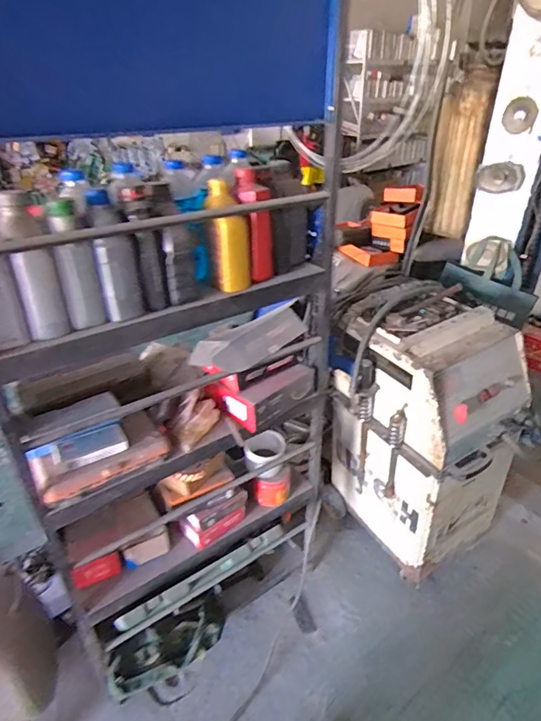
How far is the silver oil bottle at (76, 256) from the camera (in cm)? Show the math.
Endpoints: (59, 198), (90, 328)
Real size ≈ 23.1 cm
Apparent size = √((90 - 59)² + (328 - 198)²) = 134 px
Focal length ≈ 450 px
Distance = focal length · real size / apparent size = 450 · 23.1 / 134 = 77.6 cm
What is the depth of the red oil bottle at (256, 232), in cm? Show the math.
Endpoints: (248, 167), (269, 279)
Real size ≈ 24.2 cm
Apparent size = √((269 - 248)² + (279 - 167)²) = 114 px
Distance = focal length · real size / apparent size = 450 · 24.2 / 114 = 95.5 cm
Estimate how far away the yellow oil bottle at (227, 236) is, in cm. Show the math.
Endpoints: (221, 178), (236, 293)
Real size ≈ 24.0 cm
Apparent size = √((236 - 221)² + (293 - 178)²) = 116 px
Distance = focal length · real size / apparent size = 450 · 24.0 / 116 = 93.1 cm
